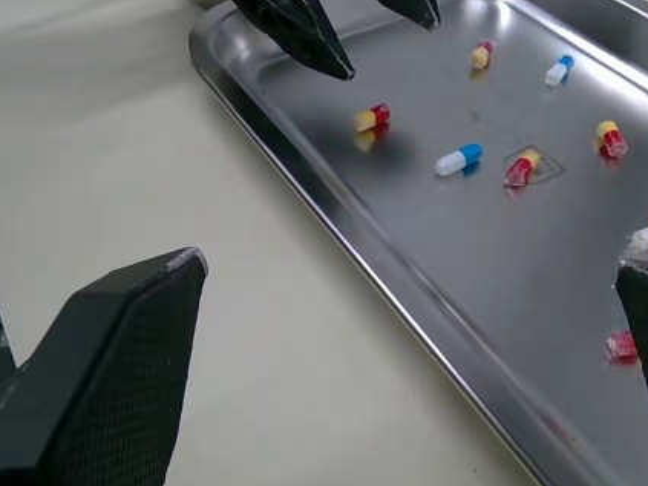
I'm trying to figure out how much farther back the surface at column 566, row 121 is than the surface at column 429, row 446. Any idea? 9.3 centimetres
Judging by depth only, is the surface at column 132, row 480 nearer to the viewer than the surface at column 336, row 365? yes
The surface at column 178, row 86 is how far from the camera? 28.7 centimetres
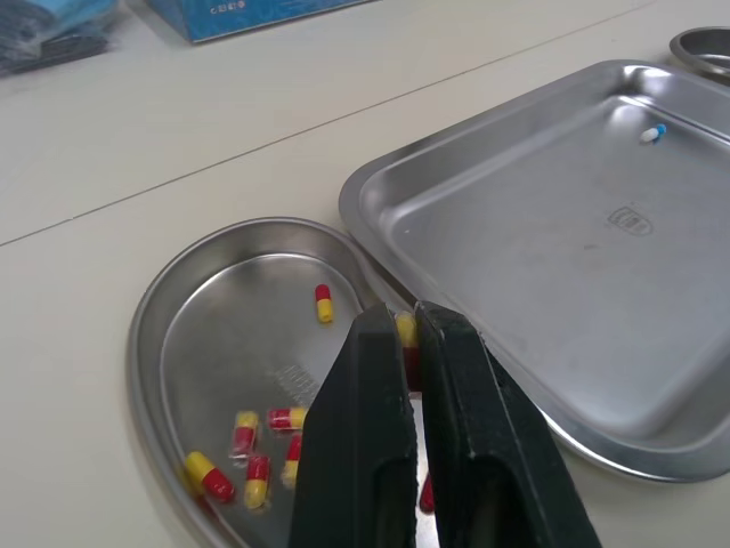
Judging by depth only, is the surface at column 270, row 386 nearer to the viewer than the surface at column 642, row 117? yes
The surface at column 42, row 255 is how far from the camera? 24.3 centimetres
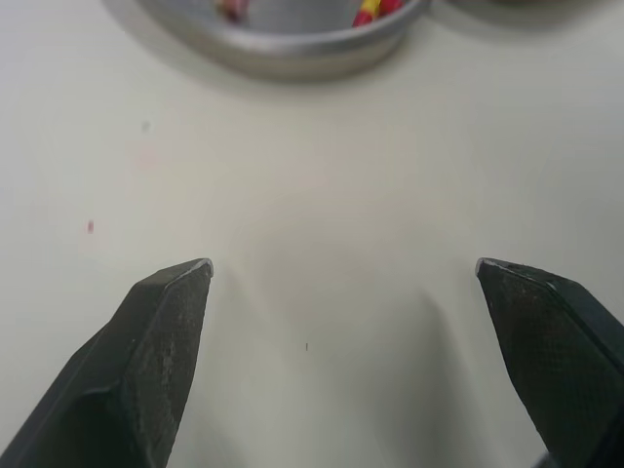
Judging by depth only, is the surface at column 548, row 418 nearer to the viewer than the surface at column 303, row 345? yes
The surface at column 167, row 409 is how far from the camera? 7.0 centimetres
